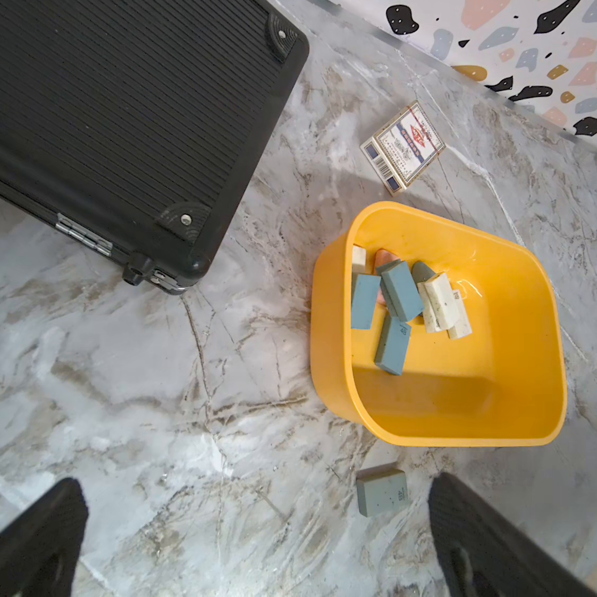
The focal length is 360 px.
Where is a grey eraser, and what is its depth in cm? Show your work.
Location: (381, 489)
Opposite edges: (377, 472), (386, 511)
Apparent size = √((386 − 377)² + (511 − 472)²) = 40 px
Actual size ≈ 3.0 cm
Depth = focal length × actual size ÷ apparent size = 360 × 3.0 ÷ 40 = 27.0 cm
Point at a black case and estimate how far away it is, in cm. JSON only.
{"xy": [94, 84], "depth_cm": 19.9}
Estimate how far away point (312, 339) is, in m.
0.288
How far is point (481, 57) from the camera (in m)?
0.466
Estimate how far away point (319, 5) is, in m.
0.388
